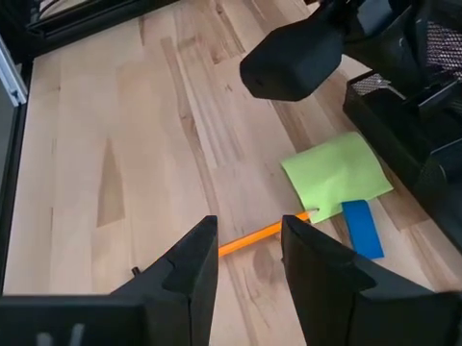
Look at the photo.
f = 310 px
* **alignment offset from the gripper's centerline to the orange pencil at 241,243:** Right: 3 mm, down: 89 mm.
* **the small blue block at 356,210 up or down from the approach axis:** Down.
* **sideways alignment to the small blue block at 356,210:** Right: 97 mm.
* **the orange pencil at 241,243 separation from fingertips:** 155 mm.
